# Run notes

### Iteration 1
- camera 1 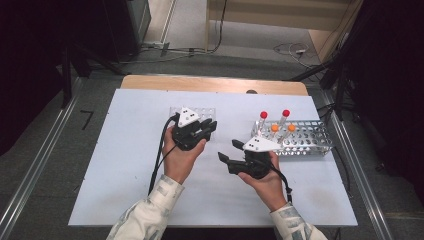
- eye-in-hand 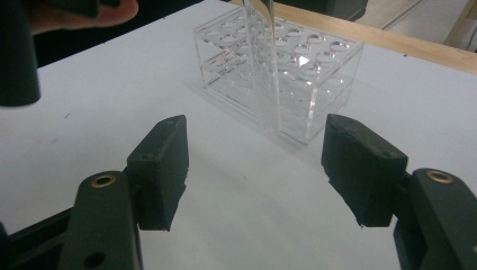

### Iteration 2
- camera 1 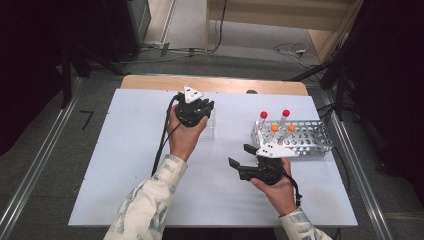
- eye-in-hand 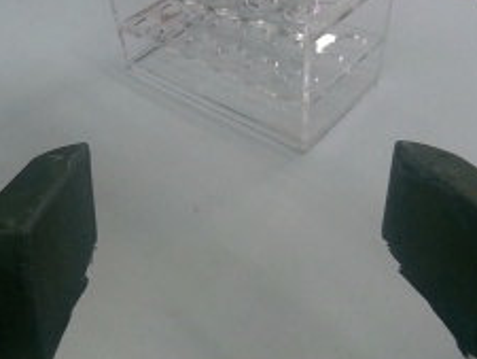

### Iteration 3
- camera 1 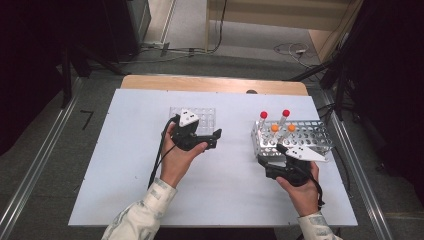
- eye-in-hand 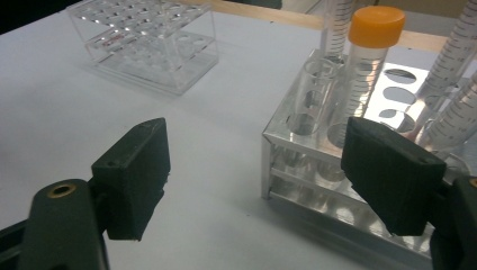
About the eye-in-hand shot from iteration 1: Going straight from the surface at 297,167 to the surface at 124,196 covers 18.0 cm.
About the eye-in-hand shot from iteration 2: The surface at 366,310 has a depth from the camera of 19.4 cm.
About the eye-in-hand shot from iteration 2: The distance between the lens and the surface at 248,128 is 27.6 cm.
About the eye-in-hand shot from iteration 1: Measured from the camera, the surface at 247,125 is 26.2 cm away.
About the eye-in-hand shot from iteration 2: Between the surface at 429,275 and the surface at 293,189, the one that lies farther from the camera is the surface at 293,189.
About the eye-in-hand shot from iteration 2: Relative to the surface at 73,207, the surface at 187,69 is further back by 20.6 cm.
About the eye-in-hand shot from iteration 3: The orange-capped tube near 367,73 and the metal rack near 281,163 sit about 7.1 cm from each other.
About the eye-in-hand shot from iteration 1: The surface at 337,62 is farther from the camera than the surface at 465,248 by 15.7 cm.
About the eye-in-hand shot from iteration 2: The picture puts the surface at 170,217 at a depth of 23.2 cm.
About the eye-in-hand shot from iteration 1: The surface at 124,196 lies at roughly 6.2 cm from the camera.
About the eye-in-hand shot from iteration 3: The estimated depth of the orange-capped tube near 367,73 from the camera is 11.6 cm.
